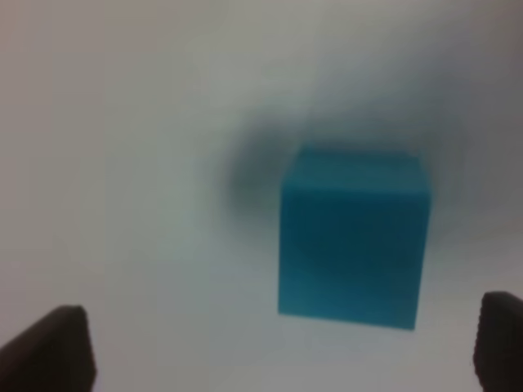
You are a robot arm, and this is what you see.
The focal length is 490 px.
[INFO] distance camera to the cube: 0.13 meters
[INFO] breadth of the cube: 0.04 meters
